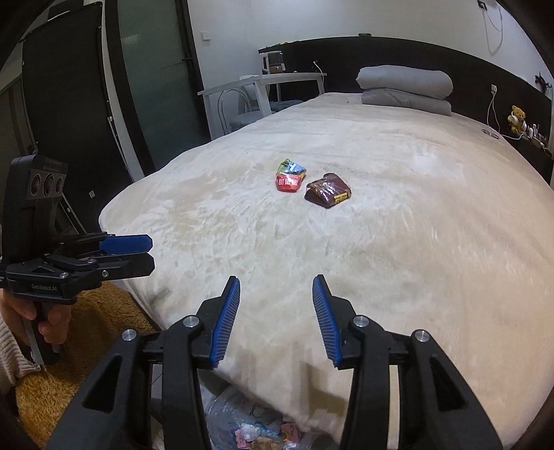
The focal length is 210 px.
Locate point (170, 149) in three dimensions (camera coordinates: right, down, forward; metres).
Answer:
(-0.760, -0.591, 1.342)

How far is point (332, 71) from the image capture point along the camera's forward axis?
4.777 ft

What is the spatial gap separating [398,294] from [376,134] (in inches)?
19.83

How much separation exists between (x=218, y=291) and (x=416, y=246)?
0.780ft

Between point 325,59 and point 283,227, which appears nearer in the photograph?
point 283,227

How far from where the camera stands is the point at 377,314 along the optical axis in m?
0.177

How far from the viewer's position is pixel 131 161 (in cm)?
107.4

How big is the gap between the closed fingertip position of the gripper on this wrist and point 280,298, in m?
0.093

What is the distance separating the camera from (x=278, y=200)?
0.339m

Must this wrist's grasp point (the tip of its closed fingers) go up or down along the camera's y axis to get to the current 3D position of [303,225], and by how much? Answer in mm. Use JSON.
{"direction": "up", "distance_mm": 42}

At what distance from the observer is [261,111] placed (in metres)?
1.106

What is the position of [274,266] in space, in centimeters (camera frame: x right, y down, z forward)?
(0.1, 4.3, 24.7)

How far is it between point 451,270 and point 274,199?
280 mm

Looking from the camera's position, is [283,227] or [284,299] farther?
[283,227]

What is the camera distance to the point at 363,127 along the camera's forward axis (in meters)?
0.576

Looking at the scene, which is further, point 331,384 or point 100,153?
point 100,153

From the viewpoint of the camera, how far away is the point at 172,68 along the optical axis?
1.077m

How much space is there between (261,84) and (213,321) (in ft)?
4.196

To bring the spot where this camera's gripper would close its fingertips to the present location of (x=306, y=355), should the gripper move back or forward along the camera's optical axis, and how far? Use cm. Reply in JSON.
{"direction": "forward", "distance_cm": 3.5}

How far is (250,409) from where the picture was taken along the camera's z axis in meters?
0.413

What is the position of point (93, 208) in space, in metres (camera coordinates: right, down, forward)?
(-1.055, -0.125, 0.903)

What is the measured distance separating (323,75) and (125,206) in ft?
6.262

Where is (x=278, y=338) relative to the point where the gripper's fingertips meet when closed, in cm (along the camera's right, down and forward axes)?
(0.3, 6.6, 5.3)

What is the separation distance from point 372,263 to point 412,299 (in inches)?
2.44

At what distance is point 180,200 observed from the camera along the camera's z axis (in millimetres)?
394

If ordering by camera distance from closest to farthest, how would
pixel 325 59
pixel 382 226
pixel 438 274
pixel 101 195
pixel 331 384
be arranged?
pixel 331 384
pixel 438 274
pixel 382 226
pixel 101 195
pixel 325 59

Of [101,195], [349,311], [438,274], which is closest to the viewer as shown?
[349,311]
